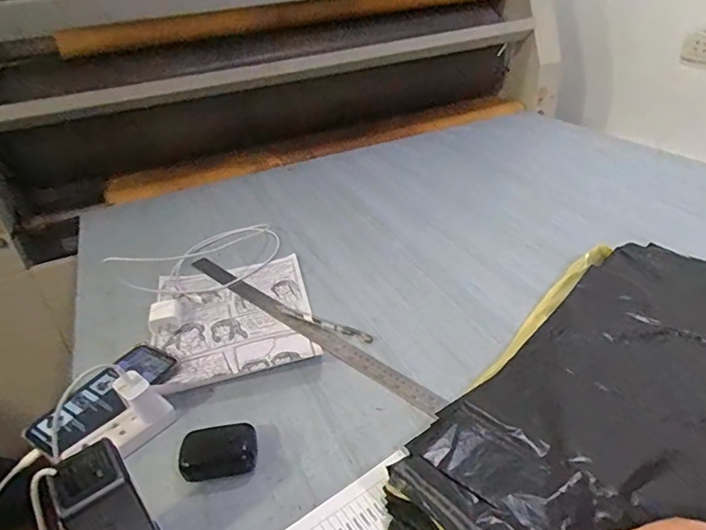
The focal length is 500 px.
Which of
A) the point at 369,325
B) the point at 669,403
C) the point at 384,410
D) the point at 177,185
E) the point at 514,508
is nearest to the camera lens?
the point at 514,508

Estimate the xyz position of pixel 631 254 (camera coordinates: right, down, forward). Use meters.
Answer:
(0.403, -0.015, 0.717)

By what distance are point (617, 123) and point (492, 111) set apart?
0.387 meters

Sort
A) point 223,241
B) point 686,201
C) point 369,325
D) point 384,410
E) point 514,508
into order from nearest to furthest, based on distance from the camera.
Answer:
point 514,508 → point 384,410 → point 369,325 → point 223,241 → point 686,201

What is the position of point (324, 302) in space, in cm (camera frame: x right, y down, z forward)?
(-4.2, 5.6, 74.4)

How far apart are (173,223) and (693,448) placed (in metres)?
1.172

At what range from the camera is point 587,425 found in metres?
0.469

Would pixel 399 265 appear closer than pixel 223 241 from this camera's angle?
Yes

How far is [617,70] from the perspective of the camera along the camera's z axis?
1.503m

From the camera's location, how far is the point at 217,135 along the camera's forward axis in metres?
1.378

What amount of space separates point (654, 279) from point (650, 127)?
0.979m

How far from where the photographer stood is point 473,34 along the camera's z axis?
1.378 metres

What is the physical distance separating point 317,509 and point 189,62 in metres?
1.267

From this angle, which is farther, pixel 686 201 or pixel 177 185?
pixel 177 185

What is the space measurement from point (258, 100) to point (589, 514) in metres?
1.203

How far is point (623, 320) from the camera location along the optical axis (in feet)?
1.953

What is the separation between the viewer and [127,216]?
49.11 inches

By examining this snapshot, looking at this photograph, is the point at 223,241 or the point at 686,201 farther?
the point at 686,201

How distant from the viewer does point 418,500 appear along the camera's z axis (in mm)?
418

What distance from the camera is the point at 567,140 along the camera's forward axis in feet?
4.440

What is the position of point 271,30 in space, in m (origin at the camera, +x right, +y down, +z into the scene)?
(-0.227, -0.651, 1.375)

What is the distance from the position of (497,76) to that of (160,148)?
1006 mm

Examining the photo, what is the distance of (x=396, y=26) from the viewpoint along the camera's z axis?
4.701 feet
